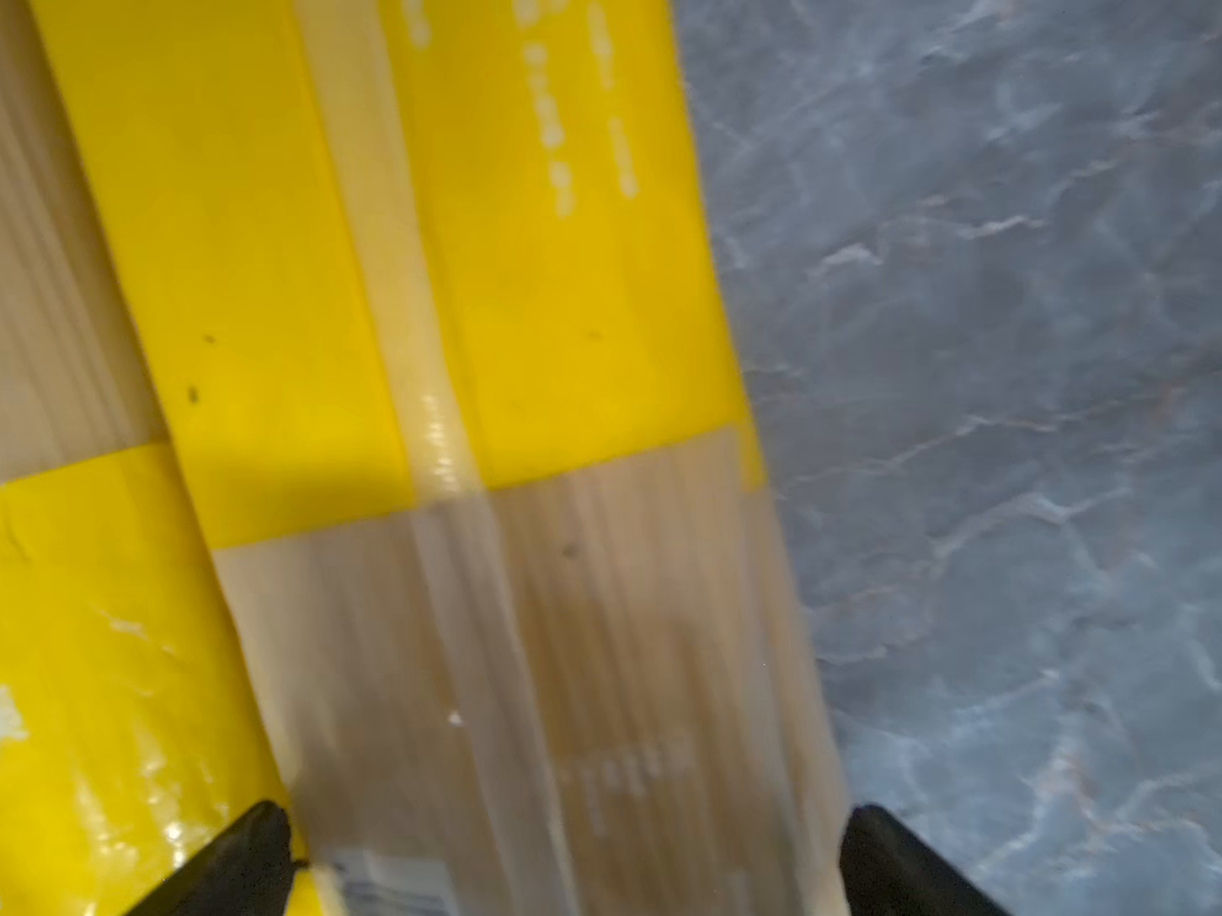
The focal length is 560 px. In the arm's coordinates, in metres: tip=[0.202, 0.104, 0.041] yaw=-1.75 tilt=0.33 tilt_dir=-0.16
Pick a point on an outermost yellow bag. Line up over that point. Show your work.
Outermost yellow bag: pixel (542, 350)
Where the gripper would land: (566, 717)
Offset right in the image ≈ -0.003 m
Offset up in the image ≈ 0.072 m
Image right, in the arm's axes = (cos(yaw), sin(yaw)) = (cos(-1.75), sin(-1.75)) = (-0.178, -0.984)
Image up, in the arm's axes = (-sin(yaw), cos(yaw)) = (0.984, -0.178)
Move = offset right × image right + offset up × image up = -0.003 × (-0.178, -0.984) + 0.072 × (0.984, -0.178) = (0.071, -0.010) m
Goal = tip + move = (0.202, 0.104) + (0.071, -0.010) = (0.273, 0.094) m
Distance to move = √(0.071² + (-0.010)²) = 0.072 m
Lined up before moving (within 0.02 m)? 0.072 ≥ 0.02, so no
